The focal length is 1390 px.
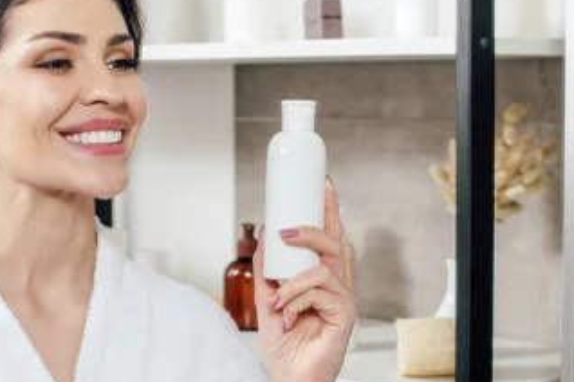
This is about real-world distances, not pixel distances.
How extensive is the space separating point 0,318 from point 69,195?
5.0 inches

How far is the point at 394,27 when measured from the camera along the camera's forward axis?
6.21 feet

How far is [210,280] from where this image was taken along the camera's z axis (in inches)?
87.1

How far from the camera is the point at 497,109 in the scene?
139 centimetres

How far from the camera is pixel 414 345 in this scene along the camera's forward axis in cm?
161

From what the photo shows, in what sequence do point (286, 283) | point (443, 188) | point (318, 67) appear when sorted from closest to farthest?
point (286, 283)
point (443, 188)
point (318, 67)

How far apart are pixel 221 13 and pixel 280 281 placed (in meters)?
1.08

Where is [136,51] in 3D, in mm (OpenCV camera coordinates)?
(-140, -130, 1291)

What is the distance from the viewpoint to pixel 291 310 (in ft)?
3.82

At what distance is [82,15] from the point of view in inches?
47.6

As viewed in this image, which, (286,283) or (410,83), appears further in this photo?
(410,83)

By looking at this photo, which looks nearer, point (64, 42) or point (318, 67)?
point (64, 42)

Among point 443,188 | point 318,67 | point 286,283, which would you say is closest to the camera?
point 286,283

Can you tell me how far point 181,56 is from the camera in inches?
76.3

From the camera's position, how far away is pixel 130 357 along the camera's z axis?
1267mm

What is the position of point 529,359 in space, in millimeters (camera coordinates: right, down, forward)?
(243, 169, 1393)

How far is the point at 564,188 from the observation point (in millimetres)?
1389

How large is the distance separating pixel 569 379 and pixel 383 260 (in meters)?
0.58

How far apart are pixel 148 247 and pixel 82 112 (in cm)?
113

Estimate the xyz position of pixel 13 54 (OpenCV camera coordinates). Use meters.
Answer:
(-0.24, -0.12, 1.19)

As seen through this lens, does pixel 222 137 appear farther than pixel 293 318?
Yes

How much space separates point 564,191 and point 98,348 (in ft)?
1.61

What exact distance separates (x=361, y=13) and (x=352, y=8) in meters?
0.02
